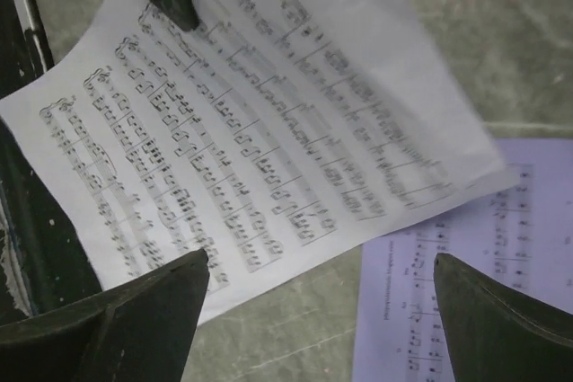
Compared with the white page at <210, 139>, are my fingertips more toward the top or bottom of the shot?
bottom
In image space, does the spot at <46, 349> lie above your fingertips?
no
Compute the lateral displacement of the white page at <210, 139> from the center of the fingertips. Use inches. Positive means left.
3.3
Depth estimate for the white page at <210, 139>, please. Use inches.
11.1
